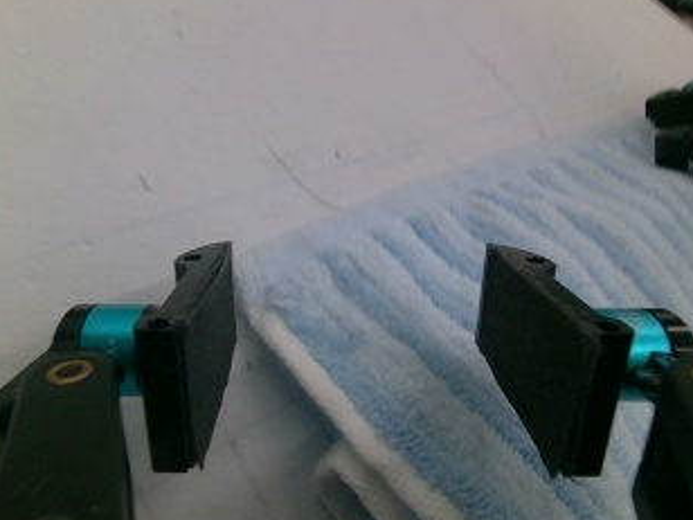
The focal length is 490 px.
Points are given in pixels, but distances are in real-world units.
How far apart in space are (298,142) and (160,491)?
112 millimetres

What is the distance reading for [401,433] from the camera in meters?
0.093

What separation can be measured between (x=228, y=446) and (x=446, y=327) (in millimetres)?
56

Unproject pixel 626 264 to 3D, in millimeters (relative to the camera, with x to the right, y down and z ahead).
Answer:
(105, 2, 190)

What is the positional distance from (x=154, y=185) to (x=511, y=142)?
156 millimetres

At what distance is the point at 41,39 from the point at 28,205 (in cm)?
6.5

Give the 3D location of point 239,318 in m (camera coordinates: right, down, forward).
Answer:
(-0.022, 0.012, 0.100)

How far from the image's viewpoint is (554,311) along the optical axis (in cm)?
8.0

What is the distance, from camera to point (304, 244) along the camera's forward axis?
0.129 m

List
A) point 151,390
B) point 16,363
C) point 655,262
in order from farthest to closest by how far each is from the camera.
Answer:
point 655,262 > point 16,363 > point 151,390

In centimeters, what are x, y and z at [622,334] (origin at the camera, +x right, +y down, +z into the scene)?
(3.7, 1.0, 6.9)

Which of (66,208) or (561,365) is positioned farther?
(66,208)

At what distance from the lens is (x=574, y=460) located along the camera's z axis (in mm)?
74

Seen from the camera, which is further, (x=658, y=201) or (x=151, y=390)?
(x=658, y=201)

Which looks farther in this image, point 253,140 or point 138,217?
point 253,140

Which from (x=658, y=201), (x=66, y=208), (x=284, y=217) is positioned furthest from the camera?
(x=658, y=201)

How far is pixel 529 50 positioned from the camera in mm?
286

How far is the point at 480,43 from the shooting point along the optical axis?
265 mm

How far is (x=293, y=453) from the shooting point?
10.6cm

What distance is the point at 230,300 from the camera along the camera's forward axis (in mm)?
91

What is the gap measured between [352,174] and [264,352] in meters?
0.084

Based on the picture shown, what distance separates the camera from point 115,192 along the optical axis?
123 mm
